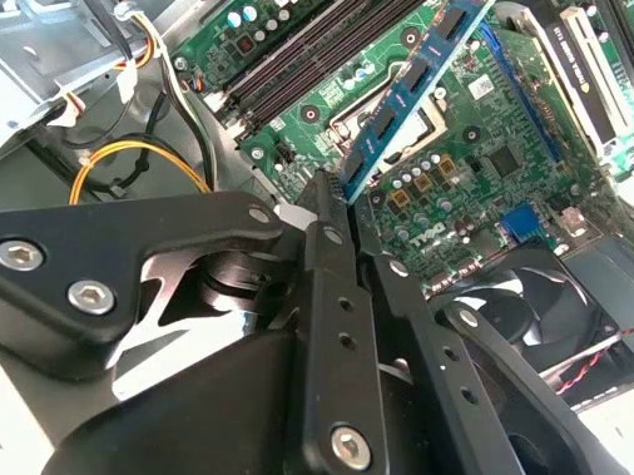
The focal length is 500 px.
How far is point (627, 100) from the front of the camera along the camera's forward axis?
0.311 metres

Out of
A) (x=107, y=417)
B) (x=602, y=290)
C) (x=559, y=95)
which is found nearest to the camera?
(x=107, y=417)

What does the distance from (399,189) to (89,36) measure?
0.205 m

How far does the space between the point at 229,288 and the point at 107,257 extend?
36mm

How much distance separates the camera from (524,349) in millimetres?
261

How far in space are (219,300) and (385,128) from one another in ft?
0.267

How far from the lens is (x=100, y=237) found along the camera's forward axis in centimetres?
8.5

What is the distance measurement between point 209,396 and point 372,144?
0.366 feet

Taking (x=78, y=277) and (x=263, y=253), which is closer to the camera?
(x=78, y=277)

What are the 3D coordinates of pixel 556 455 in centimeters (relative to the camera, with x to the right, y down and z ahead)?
(4.5, 4.1, 9.3)

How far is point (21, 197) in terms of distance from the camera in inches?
11.40

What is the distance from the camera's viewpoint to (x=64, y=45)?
204 millimetres

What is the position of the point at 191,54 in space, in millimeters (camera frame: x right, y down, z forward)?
(-76, -111, 296)

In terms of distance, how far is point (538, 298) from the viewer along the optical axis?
0.913ft

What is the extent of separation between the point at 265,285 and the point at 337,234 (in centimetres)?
2.5

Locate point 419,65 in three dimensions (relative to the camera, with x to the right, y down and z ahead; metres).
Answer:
(0.032, -0.054, 0.157)

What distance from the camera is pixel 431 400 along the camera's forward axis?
0.085 meters

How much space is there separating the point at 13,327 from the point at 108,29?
0.661 feet

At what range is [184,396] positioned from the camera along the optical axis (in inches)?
2.74

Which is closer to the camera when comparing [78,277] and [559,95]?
[78,277]

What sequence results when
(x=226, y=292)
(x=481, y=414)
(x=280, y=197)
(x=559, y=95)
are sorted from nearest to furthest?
1. (x=481, y=414)
2. (x=226, y=292)
3. (x=559, y=95)
4. (x=280, y=197)

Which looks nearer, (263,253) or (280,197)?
(263,253)

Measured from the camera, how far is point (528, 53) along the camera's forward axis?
249mm
